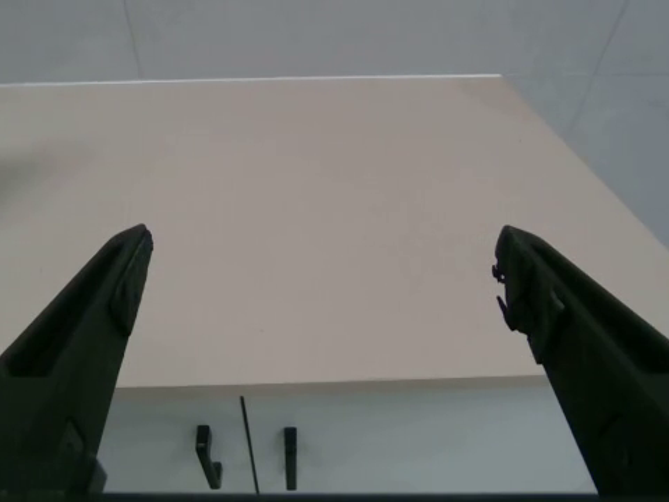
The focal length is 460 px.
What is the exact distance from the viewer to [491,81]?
690 millimetres

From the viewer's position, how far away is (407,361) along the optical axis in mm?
348

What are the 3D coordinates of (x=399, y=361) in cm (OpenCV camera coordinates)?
(4.7, 8.4, 34.7)

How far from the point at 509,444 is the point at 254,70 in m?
0.67

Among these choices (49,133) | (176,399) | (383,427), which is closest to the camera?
(176,399)

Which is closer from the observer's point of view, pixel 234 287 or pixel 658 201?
pixel 234 287

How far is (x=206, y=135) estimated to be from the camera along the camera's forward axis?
54.6 cm

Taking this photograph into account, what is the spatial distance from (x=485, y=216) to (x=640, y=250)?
14.4cm

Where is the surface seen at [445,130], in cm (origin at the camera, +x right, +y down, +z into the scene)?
(13.7, -15.1, 58.3)

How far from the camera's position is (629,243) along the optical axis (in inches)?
18.02

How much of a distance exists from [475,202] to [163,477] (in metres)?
0.44

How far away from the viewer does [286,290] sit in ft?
1.26

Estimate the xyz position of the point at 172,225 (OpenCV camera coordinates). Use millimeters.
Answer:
(-160, -25, 432)

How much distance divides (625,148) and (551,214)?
66.2 centimetres

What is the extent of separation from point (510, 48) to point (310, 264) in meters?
0.63

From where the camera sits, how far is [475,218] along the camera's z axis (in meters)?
0.47

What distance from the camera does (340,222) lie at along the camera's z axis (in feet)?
1.47

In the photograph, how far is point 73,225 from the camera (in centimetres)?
42.4

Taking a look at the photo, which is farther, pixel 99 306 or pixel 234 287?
pixel 234 287

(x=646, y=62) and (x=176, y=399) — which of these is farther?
(x=646, y=62)

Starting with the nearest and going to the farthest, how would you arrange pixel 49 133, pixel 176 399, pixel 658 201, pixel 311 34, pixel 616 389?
1. pixel 616 389
2. pixel 176 399
3. pixel 49 133
4. pixel 311 34
5. pixel 658 201

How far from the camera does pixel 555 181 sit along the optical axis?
51.8 centimetres

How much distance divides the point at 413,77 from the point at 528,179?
0.889 feet
